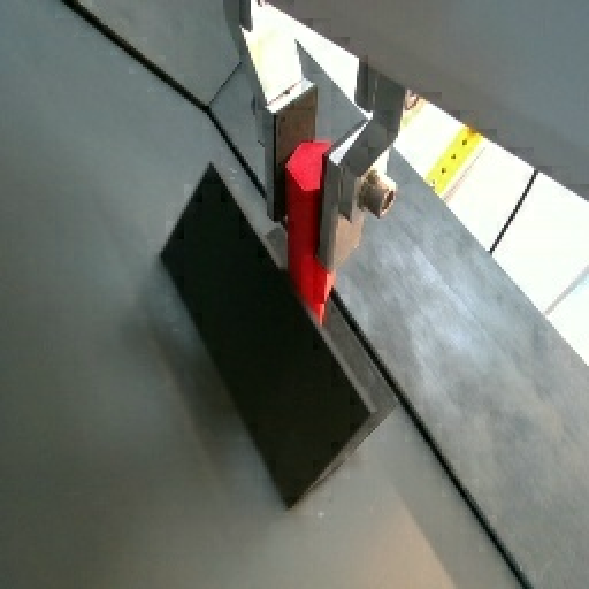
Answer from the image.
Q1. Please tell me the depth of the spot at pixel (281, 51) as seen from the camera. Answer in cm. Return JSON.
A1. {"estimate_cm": 12.1}

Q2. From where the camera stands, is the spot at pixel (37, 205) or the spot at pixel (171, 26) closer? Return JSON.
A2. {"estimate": "spot at pixel (37, 205)"}

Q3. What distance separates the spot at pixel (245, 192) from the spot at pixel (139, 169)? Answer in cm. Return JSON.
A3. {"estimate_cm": 17.0}

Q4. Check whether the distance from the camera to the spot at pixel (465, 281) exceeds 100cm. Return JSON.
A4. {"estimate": false}

